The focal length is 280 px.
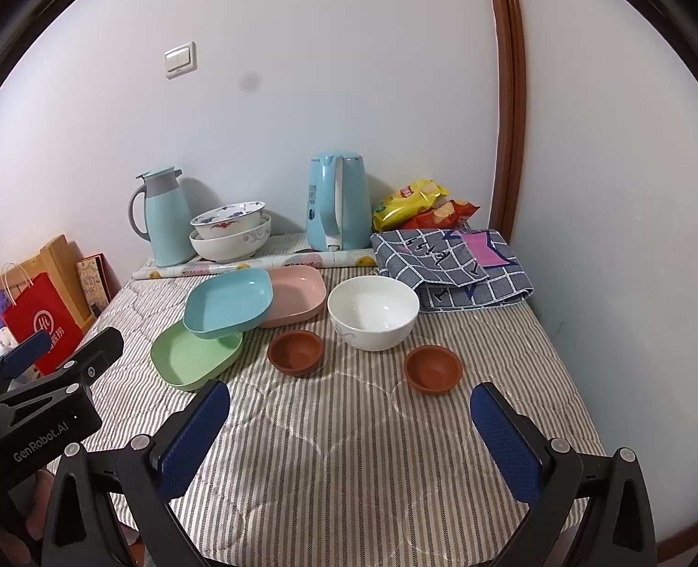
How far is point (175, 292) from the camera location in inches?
20.44

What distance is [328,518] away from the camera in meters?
0.20

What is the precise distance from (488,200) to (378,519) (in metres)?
0.76

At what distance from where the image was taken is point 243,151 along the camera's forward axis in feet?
1.99

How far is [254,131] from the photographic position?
582 millimetres

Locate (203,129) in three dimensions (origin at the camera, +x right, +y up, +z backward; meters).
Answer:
(-0.360, 0.389, -0.562)

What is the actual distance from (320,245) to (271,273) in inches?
4.86

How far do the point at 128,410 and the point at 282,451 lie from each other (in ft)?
0.81

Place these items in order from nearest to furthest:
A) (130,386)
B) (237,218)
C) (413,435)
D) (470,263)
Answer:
(413,435), (130,386), (470,263), (237,218)

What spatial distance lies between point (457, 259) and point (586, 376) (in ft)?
1.16

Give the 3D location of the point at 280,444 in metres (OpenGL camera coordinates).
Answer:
(-0.075, -0.173, -0.264)

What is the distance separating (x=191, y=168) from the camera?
61.3 cm

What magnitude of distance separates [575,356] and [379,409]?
17.13 inches

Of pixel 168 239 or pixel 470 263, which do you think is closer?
pixel 470 263

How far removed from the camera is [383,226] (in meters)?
0.61

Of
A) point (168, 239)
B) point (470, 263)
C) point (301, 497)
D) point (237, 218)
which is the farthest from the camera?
point (168, 239)

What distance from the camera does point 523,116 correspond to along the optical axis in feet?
1.65

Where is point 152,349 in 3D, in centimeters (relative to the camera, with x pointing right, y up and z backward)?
(-30.0, -9.5, -34.7)

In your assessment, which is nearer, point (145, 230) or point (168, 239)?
point (168, 239)

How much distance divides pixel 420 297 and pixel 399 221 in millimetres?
227

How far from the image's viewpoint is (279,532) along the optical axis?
18.2cm

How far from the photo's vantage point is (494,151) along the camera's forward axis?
615 mm

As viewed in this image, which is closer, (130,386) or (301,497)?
(301,497)
